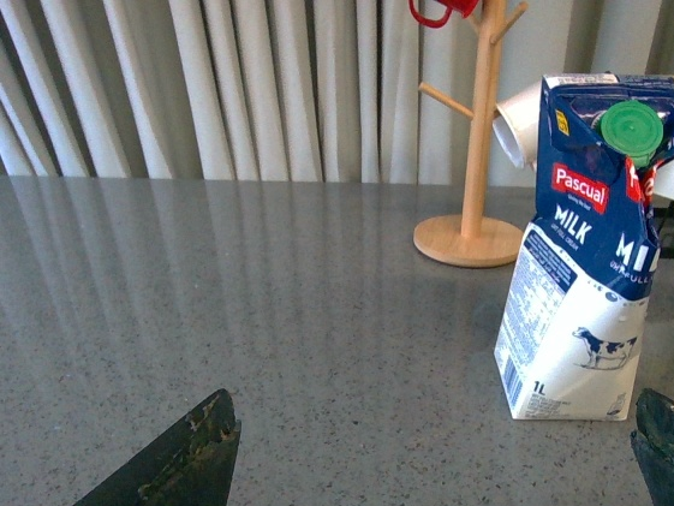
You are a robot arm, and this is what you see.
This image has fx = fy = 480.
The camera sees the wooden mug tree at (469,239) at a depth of 53.8 cm.
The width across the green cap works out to 3.0 cm.
